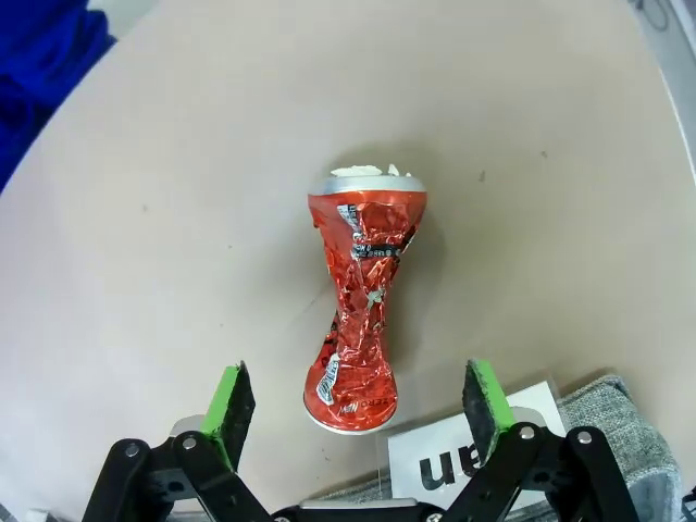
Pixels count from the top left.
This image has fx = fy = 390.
Comparing the point at (x=28, y=360) with the can @ (x=361, y=320), the nearer to the camera is the can @ (x=361, y=320).
The z-distance from the camera to the point at (x=611, y=169) is 17.4 centimeters.
The bare tabletop @ (x=164, y=250) and the point at (x=568, y=221) differ in depth, and the closer of them is the point at (x=568, y=221).
By my estimate, the point at (x=476, y=248) is 20.0 centimeters from the camera.
From the viewpoint of this photo, the point at (x=324, y=65) is 17.8 centimeters away.
The estimated depth of the point at (x=96, y=157) from the camera is 20.9 centimeters.
The point at (x=672, y=278) sits 18.7 centimeters from the camera.
